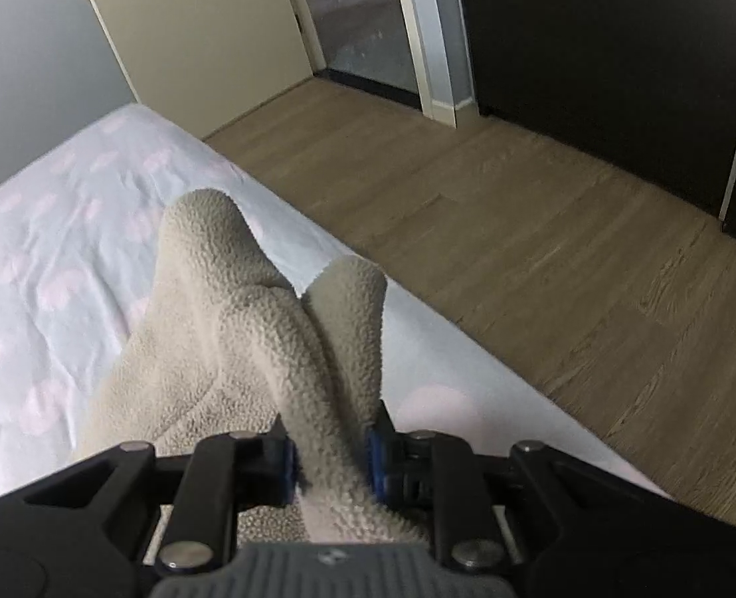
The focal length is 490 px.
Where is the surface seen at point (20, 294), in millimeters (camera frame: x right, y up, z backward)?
(-495, 6, -585)

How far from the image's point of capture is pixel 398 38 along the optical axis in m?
2.24

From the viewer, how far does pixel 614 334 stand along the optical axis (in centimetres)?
92.0

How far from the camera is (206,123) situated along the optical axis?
1791mm

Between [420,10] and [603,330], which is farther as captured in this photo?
[420,10]

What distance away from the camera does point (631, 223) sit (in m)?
1.11

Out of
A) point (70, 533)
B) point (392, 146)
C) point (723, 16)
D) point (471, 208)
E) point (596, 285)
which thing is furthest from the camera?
point (392, 146)

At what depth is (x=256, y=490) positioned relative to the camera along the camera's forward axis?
0.09m

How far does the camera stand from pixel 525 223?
118.6 cm

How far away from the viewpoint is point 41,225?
2.345 ft

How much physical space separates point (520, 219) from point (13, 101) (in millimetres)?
1650

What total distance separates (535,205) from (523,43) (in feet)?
1.46

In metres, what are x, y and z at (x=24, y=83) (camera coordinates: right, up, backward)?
(-1.147, 0.730, -1.259)

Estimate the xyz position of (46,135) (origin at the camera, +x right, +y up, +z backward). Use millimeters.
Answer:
(-1117, 575, -1403)

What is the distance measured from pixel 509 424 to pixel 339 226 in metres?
1.04

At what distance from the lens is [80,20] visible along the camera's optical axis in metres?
1.26

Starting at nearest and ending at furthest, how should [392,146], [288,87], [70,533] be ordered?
[70,533], [392,146], [288,87]

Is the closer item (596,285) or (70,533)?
(70,533)

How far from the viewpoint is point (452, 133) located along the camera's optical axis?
152.8 centimetres

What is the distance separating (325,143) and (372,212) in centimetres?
47.0

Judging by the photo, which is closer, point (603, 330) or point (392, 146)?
point (603, 330)

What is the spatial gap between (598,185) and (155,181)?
3.623ft

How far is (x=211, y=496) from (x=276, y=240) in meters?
0.50
